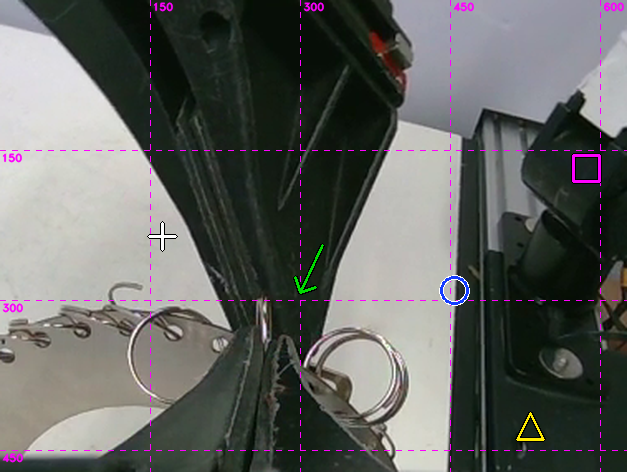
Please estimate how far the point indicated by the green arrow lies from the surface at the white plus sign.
Roughly 346 mm.

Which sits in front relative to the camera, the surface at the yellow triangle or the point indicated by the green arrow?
The point indicated by the green arrow.

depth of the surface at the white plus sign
Roughly 491 mm.

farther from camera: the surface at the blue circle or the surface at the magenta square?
The surface at the blue circle.

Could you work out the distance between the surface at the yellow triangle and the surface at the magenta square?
Roughly 168 mm.

